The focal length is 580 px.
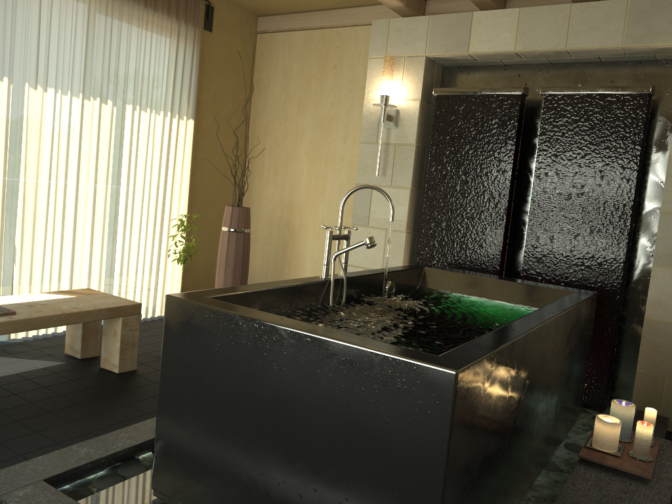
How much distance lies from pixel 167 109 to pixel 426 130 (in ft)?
6.51

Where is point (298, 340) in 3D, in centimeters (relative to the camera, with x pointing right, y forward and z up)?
(-11, 170, -28)

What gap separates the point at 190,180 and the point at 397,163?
1.78 m

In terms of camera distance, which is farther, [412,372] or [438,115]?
[438,115]

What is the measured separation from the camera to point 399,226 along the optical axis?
4172 millimetres

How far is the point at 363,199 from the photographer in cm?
433

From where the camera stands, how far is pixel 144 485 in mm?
2149

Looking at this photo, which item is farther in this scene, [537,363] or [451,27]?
[451,27]

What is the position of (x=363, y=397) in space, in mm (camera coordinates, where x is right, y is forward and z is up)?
(74, 1589, -421)

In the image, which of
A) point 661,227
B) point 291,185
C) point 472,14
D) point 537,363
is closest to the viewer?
point 537,363

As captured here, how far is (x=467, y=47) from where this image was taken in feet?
12.7

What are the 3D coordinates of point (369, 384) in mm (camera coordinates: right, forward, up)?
(90, 1578, -384)

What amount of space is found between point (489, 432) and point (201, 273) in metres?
3.73

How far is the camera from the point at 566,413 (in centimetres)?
287

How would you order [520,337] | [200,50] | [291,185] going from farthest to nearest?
[291,185] → [200,50] → [520,337]

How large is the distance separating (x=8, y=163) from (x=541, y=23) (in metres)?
3.39

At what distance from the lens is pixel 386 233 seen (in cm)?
423

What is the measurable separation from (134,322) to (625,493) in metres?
2.59

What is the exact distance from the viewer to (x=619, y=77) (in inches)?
144

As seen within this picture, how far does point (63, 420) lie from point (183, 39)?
3.07 meters

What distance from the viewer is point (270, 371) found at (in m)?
1.76

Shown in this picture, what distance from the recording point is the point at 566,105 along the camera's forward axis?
3.56m

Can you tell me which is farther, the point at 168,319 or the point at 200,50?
the point at 200,50
